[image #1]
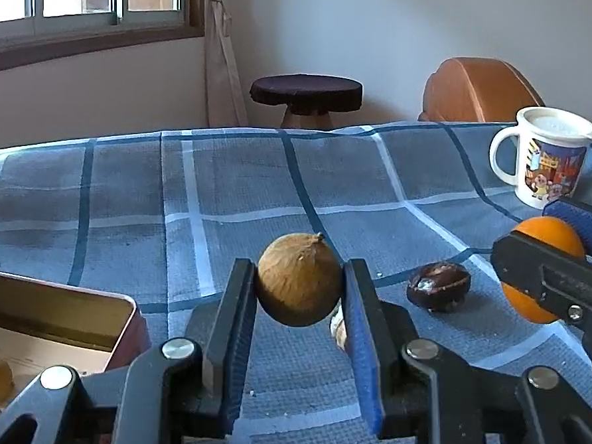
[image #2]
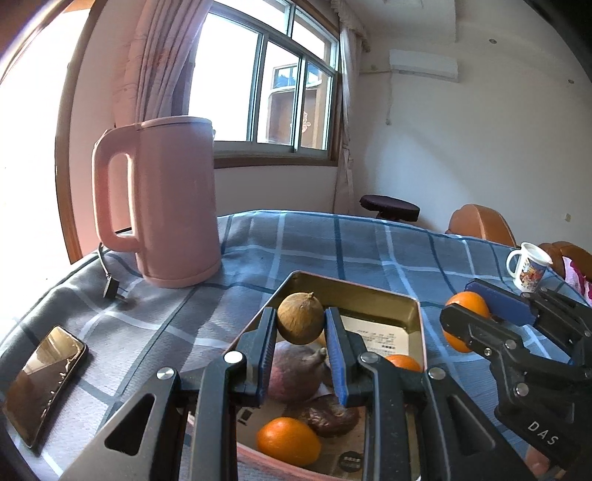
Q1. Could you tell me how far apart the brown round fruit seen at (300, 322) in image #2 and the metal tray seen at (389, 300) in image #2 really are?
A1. roughly 16.6cm

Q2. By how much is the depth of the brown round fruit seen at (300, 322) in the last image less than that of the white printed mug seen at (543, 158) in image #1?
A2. 27.0cm

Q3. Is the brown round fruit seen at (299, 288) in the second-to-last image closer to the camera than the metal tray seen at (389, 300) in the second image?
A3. yes

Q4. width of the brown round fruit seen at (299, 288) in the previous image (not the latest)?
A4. roughly 2.5cm

